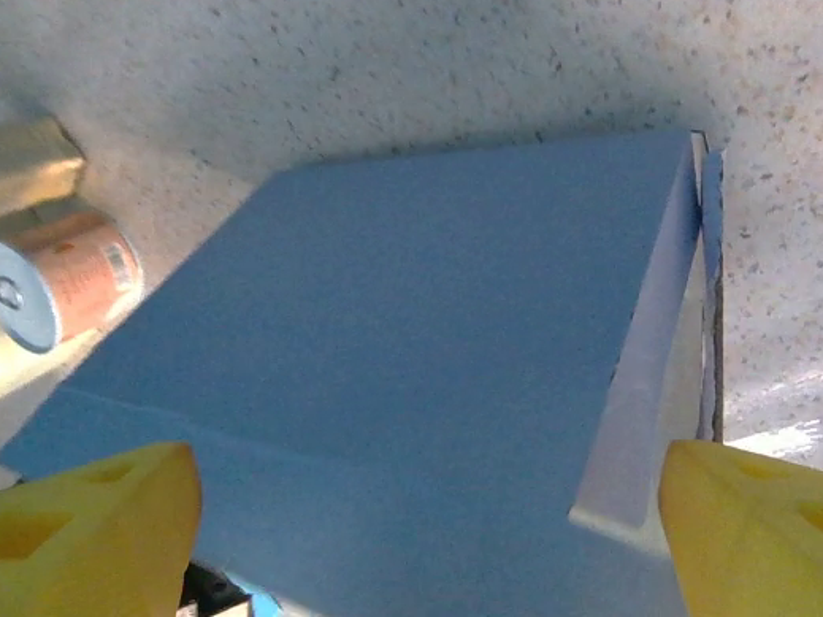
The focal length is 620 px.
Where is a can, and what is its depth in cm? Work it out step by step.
Pixel: (56, 283)
Edges: (37, 227), (84, 330)
Apparent size = √((84 - 37)² + (330 - 227)²) = 113 px
True size ≈ 6.7 cm
Distance = focal length · true size / apparent size = 620 · 6.7 / 113 = 36.8 cm
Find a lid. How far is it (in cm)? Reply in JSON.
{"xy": [16, 295], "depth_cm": 37.2}
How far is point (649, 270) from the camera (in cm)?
15.1
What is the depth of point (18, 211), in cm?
39.3
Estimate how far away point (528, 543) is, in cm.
10.6
